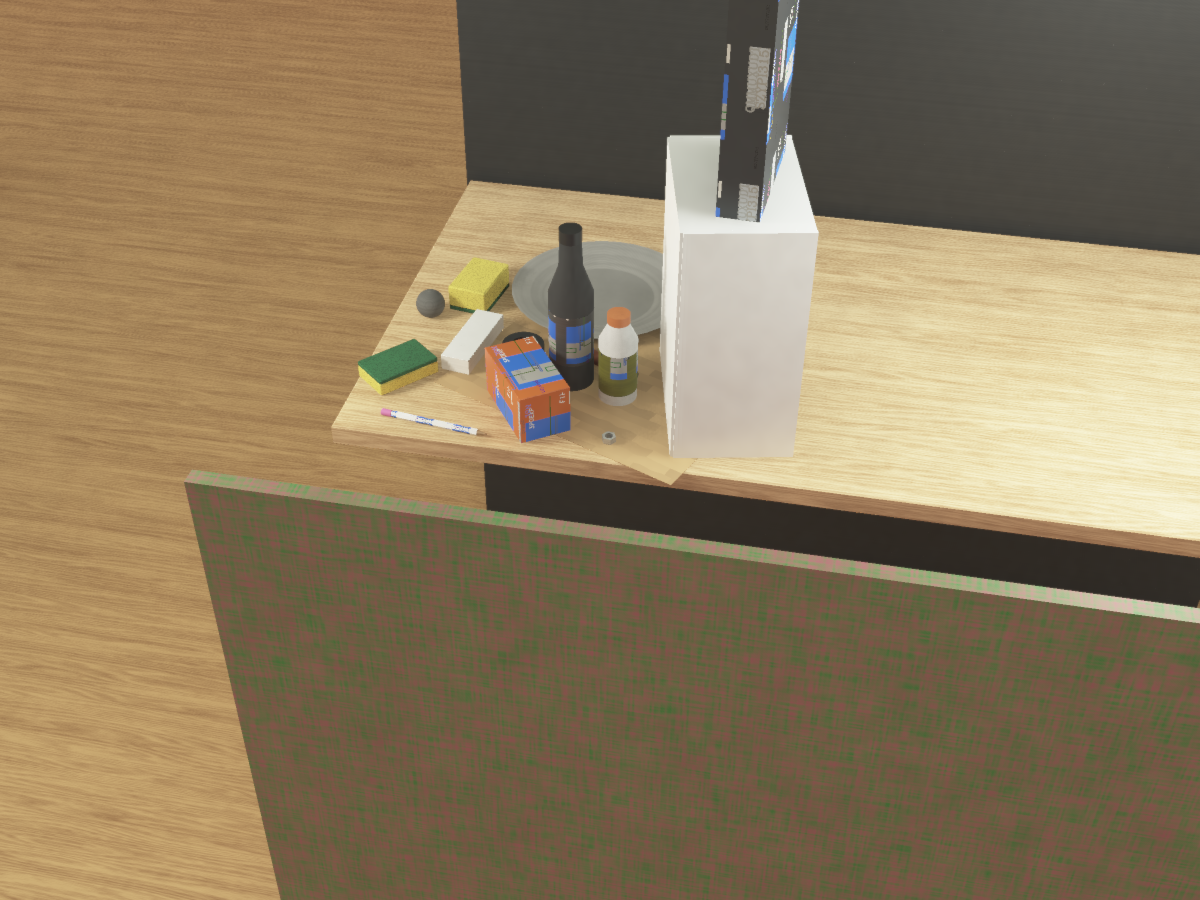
Prompt: Compute the depth of the sponge @ (479, 285) in camera coordinates. Report lengths in cm. Roughly is fine. Use a full sentence.
Response: Relative to the camera, the sponge @ (479, 285) sits at a depth of 205 centimeters.

Prompt: Camera-to-ball @ (430, 303) range in cm? Roughly is fine. Use a full sentence.
Response: The range from the camera to the ball @ (430, 303) is 203 centimeters.

Prompt: depth from camera for point (147, 349)
Report lengths in cm. Roughly is fine. Use a full sentence.
Response: From the viewpoint of this photo, point (147, 349) is 328 centimeters away.

